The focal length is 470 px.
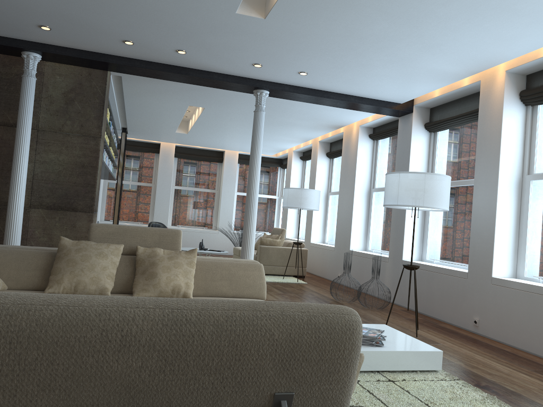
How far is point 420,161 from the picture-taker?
7094 millimetres

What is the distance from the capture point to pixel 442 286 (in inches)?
238

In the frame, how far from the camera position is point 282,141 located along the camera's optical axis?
36.6 ft

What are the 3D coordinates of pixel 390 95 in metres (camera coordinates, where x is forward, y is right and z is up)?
(6.65, 1.68, 1.53)

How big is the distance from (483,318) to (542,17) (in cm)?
316

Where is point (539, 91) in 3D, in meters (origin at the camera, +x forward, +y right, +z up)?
(5.08, 2.90, 1.21)

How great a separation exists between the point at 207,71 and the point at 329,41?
6.46ft

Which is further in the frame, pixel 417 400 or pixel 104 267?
pixel 104 267

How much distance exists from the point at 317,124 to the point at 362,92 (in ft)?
7.77

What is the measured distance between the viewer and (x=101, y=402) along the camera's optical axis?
2.40ft

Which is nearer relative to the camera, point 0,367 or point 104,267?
point 0,367

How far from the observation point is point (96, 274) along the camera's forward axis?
3711mm

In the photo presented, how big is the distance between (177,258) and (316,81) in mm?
3405

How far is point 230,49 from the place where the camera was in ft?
17.5

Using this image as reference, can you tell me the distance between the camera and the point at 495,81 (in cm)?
546

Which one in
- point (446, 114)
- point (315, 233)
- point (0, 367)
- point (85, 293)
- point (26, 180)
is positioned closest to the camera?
point (0, 367)

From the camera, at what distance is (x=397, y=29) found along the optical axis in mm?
4447

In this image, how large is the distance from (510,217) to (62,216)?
5.47 metres

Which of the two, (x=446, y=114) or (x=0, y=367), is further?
(x=446, y=114)

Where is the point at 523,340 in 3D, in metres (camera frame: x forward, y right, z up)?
(4.74, 2.53, -1.38)

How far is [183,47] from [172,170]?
314 inches

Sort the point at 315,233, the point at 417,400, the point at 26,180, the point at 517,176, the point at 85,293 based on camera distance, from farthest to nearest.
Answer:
the point at 315,233, the point at 26,180, the point at 517,176, the point at 85,293, the point at 417,400

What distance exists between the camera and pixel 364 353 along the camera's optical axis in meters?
3.50
